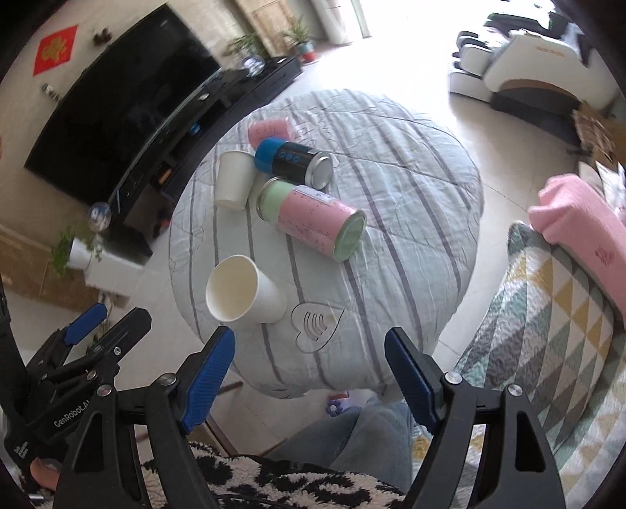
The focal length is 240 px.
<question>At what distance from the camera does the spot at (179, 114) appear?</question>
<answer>1372 mm.</answer>
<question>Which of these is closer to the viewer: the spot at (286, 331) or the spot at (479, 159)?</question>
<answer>The spot at (286, 331).</answer>
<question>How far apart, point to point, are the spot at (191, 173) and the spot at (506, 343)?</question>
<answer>1936 mm.</answer>
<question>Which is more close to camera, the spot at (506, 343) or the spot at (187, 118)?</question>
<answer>The spot at (506, 343).</answer>
